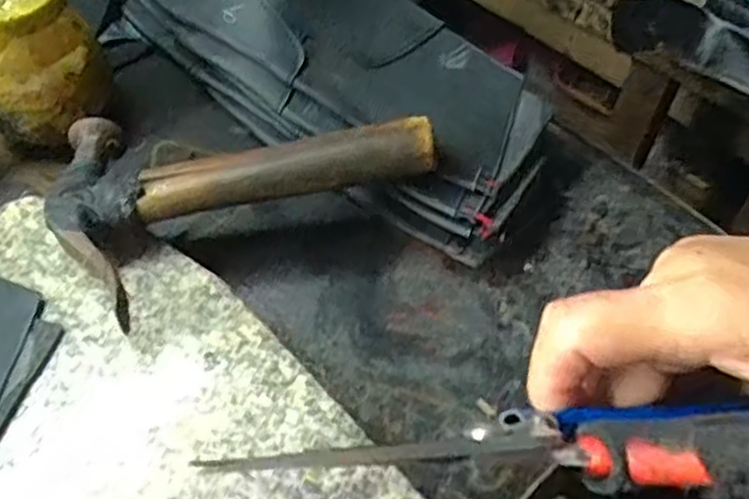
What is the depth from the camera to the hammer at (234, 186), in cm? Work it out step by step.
Edge pixels: (107, 288), (427, 117)
True span across the line of sight ~ 17.5 cm
Apparent span = sqrt((427 - 107)**2 + (288 - 117)**2) = 363 px
Focal length ~ 750 px
Distance from the camera = focal length * true span / apparent span = 750 * 17.5 / 363 = 36.2 cm
